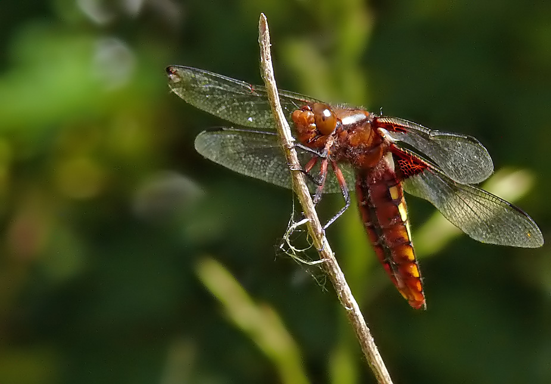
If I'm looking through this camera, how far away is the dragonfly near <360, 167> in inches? 5.5in
